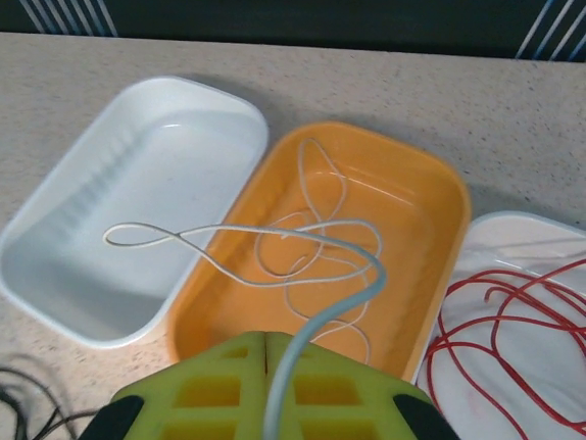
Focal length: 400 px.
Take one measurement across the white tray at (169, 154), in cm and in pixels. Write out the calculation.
Actual span ~ 24.5 cm
Edge pixels: (54, 327), (197, 84)
Span in the image = sqrt((197 - 54)**2 + (327 - 84)**2) = 282 px
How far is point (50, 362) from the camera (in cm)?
33.9
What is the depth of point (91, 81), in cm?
49.4
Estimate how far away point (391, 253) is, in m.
0.351
